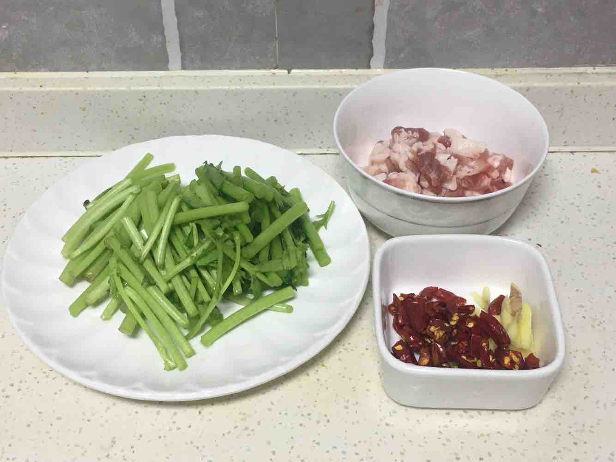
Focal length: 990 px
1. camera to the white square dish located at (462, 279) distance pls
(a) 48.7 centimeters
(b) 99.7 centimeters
a
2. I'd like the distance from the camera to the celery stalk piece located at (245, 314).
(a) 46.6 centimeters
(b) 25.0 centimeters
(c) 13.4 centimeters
a
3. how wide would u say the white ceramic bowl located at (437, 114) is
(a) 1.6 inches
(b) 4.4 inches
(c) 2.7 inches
b
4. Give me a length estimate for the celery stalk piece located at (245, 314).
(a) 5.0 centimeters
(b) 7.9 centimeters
a
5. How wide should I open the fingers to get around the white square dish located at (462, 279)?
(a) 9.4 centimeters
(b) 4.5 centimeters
a
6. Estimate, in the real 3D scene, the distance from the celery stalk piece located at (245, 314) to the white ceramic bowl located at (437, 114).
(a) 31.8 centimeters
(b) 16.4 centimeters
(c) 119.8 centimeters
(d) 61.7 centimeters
b
